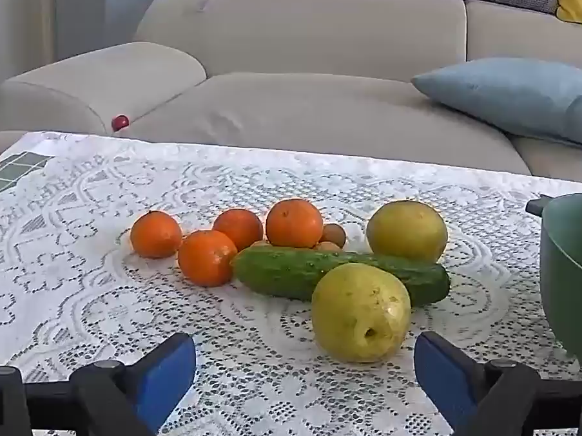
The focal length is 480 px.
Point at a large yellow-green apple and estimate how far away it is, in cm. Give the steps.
Location: (360, 306)
Edges: (312, 312), (410, 312)
Size in the image = 410 - 312 = 98 px
Real size ≈ 5.9 cm
Distance from the camera = focal length · real size / size in the image = 480 · 5.9 / 98 = 28.9 cm
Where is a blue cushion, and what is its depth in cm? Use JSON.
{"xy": [546, 100], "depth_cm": 77.1}
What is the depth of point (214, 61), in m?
1.338
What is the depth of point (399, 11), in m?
1.269
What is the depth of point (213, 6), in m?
1.313
